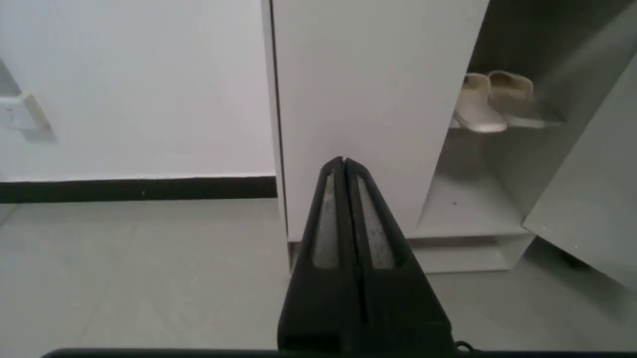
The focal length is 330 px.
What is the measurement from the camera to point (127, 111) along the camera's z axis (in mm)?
723

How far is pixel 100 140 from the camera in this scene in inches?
30.18

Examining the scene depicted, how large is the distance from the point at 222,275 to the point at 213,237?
11.4cm

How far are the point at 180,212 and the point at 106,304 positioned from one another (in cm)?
26.5

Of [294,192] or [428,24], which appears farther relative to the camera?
[294,192]

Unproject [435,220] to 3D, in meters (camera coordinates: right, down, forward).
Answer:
(0.241, 0.074, 0.666)

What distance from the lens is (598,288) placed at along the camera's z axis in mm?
709

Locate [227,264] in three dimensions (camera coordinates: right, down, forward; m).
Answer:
(-0.202, 0.181, 0.739)

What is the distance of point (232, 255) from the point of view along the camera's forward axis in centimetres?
75.8

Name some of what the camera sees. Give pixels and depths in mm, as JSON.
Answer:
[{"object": "cabinet", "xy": [378, 109], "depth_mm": 439}]

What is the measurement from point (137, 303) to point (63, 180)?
0.42 m

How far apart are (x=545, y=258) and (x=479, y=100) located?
44.6cm

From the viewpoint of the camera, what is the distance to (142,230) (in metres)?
0.81

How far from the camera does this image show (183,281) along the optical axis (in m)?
0.71

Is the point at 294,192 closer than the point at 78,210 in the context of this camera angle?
Yes

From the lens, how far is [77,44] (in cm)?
62.8

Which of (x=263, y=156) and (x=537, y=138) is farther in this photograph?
(x=263, y=156)

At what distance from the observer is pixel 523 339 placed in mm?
633
